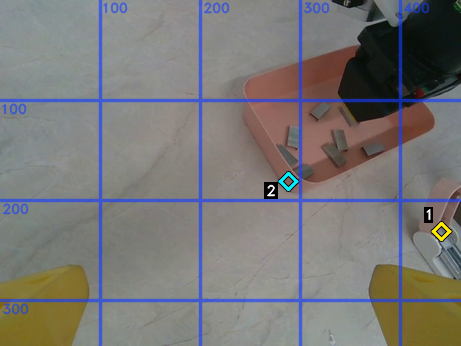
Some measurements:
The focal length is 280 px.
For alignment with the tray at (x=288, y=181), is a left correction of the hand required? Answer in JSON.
{"estimate": false}
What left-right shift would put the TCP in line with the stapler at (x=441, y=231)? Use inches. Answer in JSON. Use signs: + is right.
{"right_in": 8.0}
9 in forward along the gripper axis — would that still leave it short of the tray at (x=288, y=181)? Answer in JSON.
{"estimate": false}
